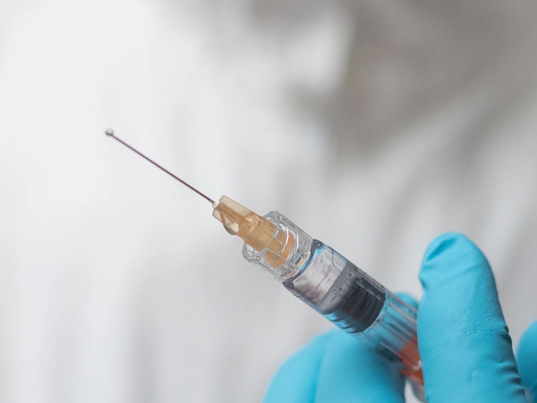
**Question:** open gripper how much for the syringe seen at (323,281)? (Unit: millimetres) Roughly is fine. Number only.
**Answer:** 12

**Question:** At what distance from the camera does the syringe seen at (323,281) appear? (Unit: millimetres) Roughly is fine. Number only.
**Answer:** 148

